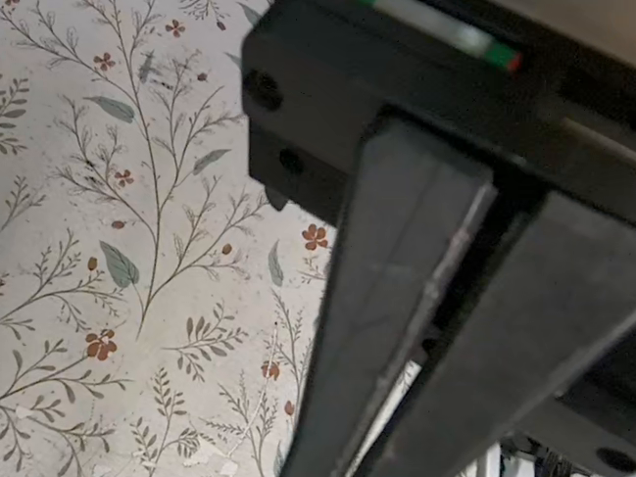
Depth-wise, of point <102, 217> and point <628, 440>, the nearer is point <628, 440>.
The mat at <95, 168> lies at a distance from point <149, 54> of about 4 inches.
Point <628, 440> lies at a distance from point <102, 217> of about 13 inches.
